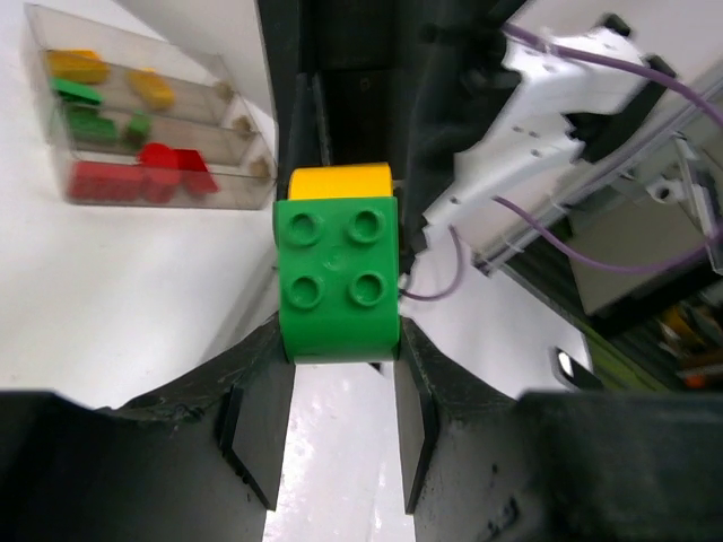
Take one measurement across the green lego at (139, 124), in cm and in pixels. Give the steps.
True size ≈ 4.1 cm
Endpoints: (132, 147), (143, 113)
Size in pixels = √((143 − 132)² + (147 − 113)²) = 36 px
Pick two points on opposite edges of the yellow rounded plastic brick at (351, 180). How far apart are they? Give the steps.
True size ≈ 3.1 cm
Endpoints: (290, 184), (391, 179)
Size in pixels = √((391 − 290)² + (184 − 179)²) = 101 px
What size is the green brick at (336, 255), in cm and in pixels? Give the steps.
True size ≈ 4.3 cm
Endpoints: (335, 198), (340, 355)
Size in pixels = √((340 − 335)² + (355 − 198)²) = 157 px
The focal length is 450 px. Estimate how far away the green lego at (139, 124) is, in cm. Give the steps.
Distance = focal length × true size / size in pixels = 450 × 4.1 / 36 = 51.2 cm
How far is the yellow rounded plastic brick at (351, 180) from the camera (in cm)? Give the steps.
Distance = focal length × true size / size in pixels = 450 × 3.1 / 101 = 13.8 cm
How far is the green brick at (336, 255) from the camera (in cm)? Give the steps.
Distance = focal length × true size / size in pixels = 450 × 4.3 / 157 = 12.3 cm
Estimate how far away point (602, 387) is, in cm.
86.6
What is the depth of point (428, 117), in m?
0.176
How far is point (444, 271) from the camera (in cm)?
77.2
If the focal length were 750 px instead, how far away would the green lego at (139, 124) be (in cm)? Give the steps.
Distance = focal length × true size / size in pixels = 750 × 4.1 / 36 = 85.4 cm
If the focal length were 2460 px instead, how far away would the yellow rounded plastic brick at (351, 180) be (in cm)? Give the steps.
Distance = focal length × true size / size in pixels = 2460 × 3.1 / 101 = 75.5 cm
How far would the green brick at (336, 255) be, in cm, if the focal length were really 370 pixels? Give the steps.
Distance = focal length × true size / size in pixels = 370 × 4.3 / 157 = 10.1 cm
